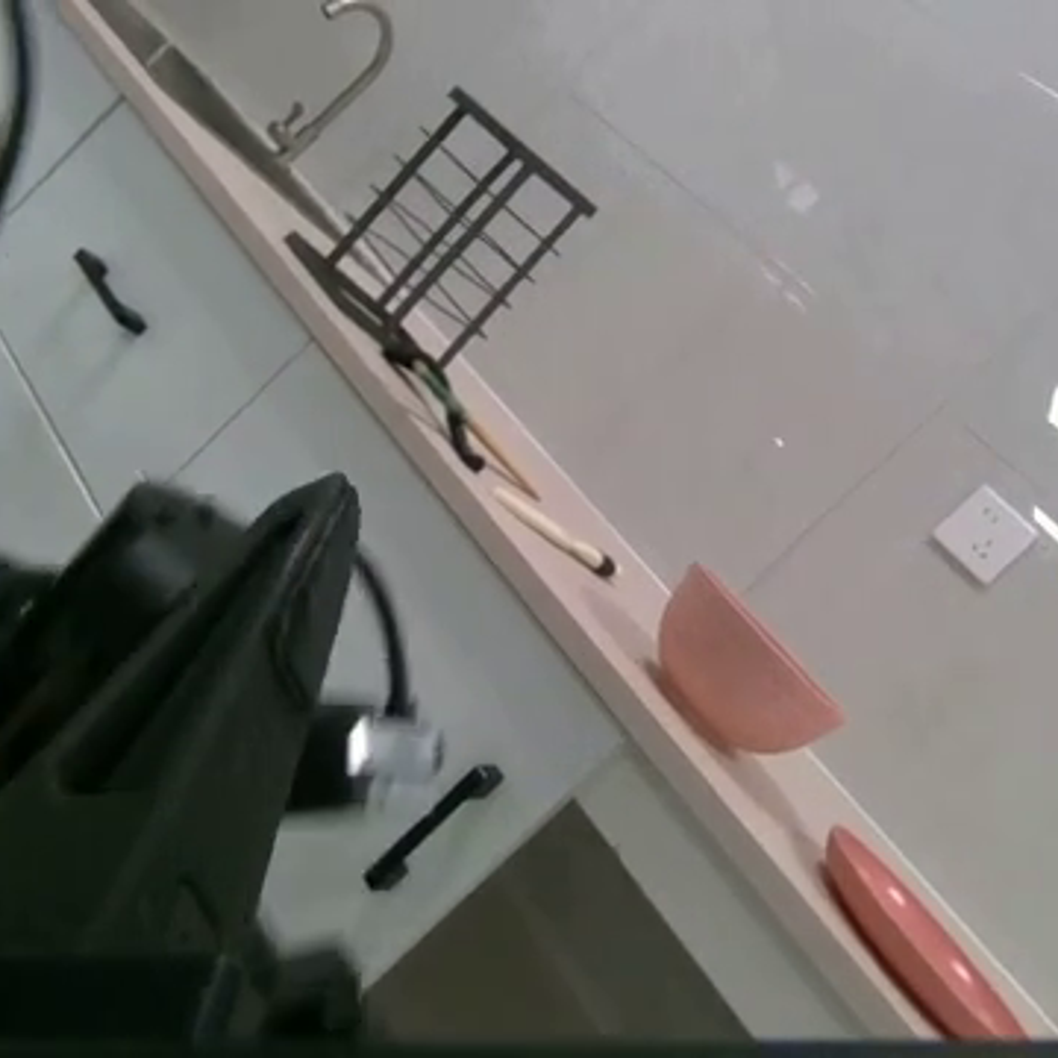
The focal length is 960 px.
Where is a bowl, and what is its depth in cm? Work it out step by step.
Position in the image: (742, 689)
Opposite edges: (666, 609), (797, 749)
Size in pixels = √((797 - 666)² + (749 - 609)²) = 192 px
Actual size ≈ 12.2 cm
Depth = focal length × actual size / size in pixels = 960 × 12.2 / 192 = 61.0 cm
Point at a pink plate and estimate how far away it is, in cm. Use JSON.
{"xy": [933, 968], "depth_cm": 48.9}
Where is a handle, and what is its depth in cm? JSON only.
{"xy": [474, 789], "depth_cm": 55.1}
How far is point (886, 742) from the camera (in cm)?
107.5
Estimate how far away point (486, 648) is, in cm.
59.6
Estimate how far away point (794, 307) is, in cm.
125.6
